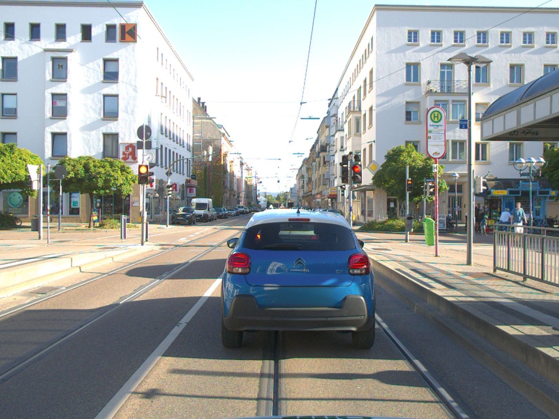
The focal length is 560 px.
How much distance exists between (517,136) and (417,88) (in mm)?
41589

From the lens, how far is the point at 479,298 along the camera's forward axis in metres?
7.40

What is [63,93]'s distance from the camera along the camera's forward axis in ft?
157

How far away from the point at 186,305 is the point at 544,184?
3639cm

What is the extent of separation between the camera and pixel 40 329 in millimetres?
7269

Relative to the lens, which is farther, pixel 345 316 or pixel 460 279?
pixel 460 279

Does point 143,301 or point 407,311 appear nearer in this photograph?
point 407,311

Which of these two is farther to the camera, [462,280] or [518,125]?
[462,280]

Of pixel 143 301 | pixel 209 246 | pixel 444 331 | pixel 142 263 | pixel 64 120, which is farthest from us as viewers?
pixel 64 120

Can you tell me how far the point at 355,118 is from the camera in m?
56.7

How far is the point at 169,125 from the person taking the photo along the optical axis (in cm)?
6157

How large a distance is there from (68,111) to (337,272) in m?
46.6

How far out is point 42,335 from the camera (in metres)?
6.94

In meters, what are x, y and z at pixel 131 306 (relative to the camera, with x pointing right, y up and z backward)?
(-2.31, -1.44, -8.90)

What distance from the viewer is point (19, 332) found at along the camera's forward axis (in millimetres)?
7043

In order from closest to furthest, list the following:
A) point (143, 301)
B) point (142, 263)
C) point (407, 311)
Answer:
point (407, 311), point (143, 301), point (142, 263)

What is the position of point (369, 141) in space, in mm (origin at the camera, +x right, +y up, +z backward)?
(8257, 5913, -51382)

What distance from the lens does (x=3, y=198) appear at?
48.2 metres

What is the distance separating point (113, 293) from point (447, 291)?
5792mm

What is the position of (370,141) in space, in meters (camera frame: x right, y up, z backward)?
(8.26, 5.90, -51.13)

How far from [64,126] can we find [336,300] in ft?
153

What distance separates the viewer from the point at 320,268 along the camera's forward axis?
5.84 meters

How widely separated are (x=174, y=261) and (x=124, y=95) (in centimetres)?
3499
